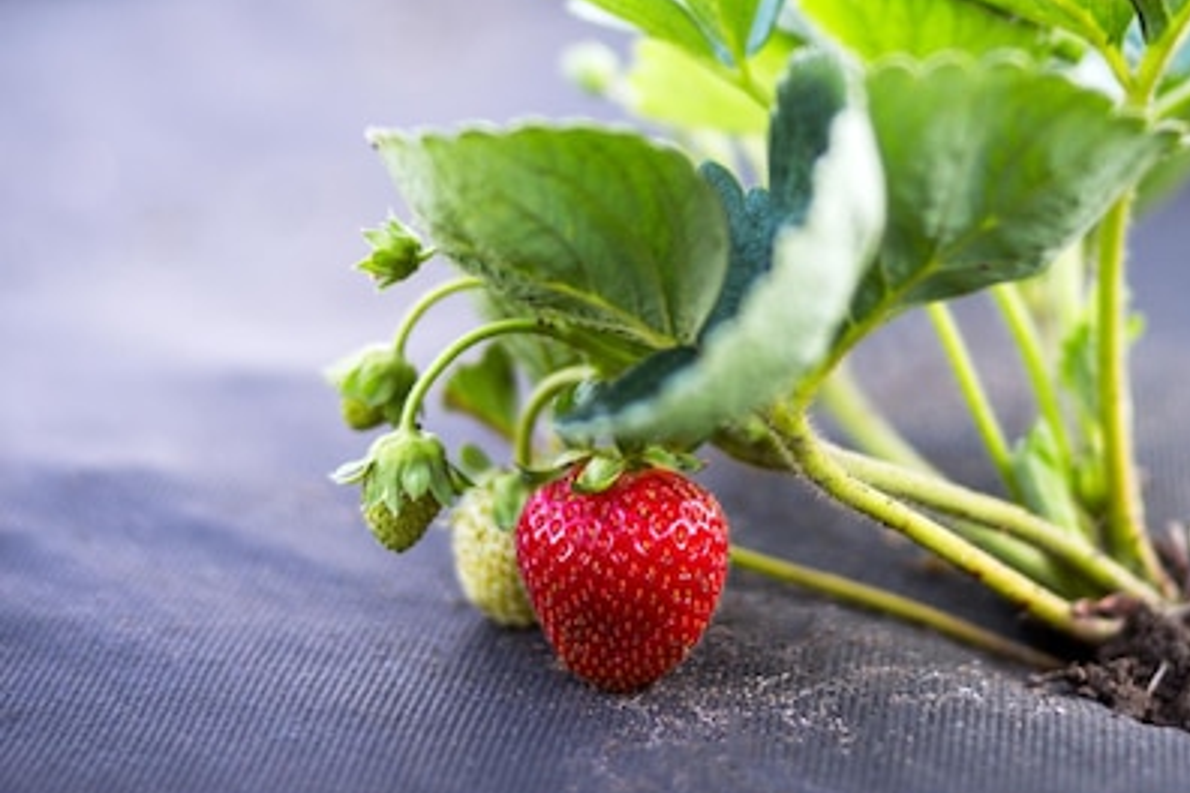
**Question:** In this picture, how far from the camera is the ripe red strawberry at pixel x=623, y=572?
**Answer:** 0.440 meters

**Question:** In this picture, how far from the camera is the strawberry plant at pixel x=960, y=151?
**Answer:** 0.408 meters

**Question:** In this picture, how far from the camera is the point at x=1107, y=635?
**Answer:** 0.490 meters

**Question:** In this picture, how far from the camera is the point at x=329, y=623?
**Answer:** 0.508 meters

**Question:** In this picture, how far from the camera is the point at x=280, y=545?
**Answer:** 0.552 meters

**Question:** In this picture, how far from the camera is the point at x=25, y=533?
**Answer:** 0.545 meters

